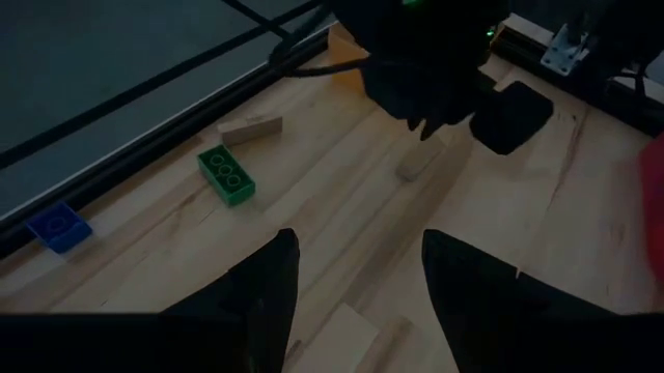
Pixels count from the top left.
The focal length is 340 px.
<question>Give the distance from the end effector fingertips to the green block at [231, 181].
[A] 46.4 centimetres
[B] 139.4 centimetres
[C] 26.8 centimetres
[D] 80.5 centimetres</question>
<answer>C</answer>
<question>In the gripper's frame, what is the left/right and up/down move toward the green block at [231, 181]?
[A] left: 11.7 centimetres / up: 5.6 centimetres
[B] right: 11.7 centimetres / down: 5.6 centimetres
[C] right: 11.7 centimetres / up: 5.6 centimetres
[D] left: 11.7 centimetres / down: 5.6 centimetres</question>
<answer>D</answer>
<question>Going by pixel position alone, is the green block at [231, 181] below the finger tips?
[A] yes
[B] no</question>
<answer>B</answer>
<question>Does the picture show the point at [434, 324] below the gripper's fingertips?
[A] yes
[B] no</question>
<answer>A</answer>
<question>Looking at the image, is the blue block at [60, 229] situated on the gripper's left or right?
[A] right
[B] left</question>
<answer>B</answer>
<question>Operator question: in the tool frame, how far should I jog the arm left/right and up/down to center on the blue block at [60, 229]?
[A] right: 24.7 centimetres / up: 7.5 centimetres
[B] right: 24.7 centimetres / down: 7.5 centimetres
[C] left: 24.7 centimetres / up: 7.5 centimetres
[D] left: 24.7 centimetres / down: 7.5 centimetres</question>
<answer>D</answer>
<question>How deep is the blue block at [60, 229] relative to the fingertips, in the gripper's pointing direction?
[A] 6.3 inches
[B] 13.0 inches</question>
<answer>A</answer>
